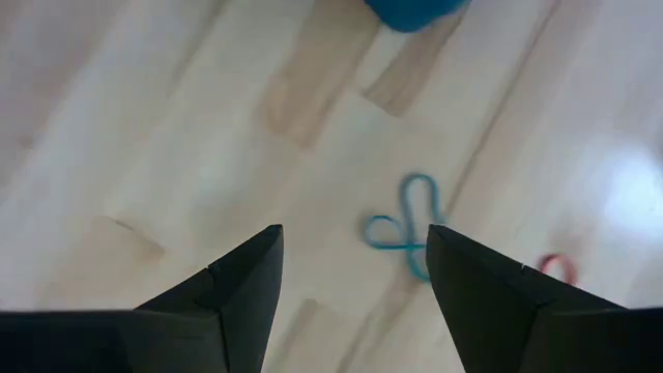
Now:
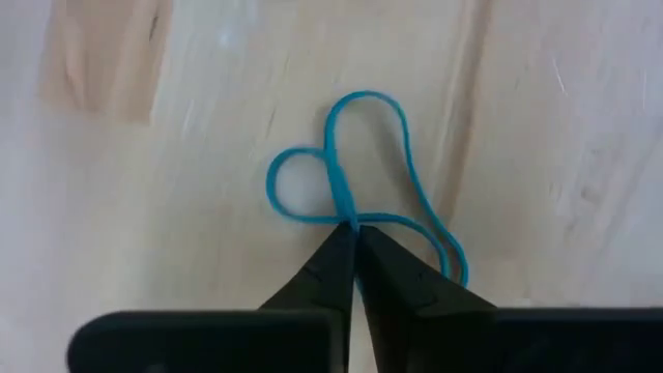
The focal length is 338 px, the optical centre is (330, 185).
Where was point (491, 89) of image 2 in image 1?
[459, 189]
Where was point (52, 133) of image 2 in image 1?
[251, 139]
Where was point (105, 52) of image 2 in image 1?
[294, 109]
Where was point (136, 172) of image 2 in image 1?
[292, 174]
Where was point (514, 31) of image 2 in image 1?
[473, 168]
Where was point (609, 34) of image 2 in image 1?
[504, 182]
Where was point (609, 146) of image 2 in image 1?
[493, 225]
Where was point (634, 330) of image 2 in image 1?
on the gripper
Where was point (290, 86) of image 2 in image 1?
[380, 159]
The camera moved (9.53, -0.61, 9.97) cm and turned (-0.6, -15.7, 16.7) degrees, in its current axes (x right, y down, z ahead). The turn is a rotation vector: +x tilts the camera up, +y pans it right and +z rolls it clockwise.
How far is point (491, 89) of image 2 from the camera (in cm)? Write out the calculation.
Match in image 1: (459, 189)
Lens distortion: small
Without the rotation = (459, 189) rotated by (0.6, 15.7, -16.7) degrees = (574, 128)
Parallax in x = 574 − 491 = 83 px
Pixels from centre = 574 − 330 = 244 px
Depth = (focal length × move right − pixels from centre × move ahead) / parallax = (338 × 9.53 − 244 × 9.97) / 83 = (3221.14 − 2432.68) / 83 = 788.46 / 83 = 9.5 cm
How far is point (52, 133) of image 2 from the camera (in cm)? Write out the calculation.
Match in image 1: (251, 139)
Lens distortion: small
Without the rotation = (251, 139) rotated by (0.6, 15.7, -16.7) degrees = (334, 148)
Parallax in x = 334 − 52 = 282 px
Pixels from centre = 334 − 330 = 4 px
Depth = (focal length × move right − pixels from centre × move ahead) / parallax = (338 × 9.53 − 4 × 9.97) / 282 = (3221.14 − 39.88) / 282 = 3181.26 / 282 = 11.3 cm
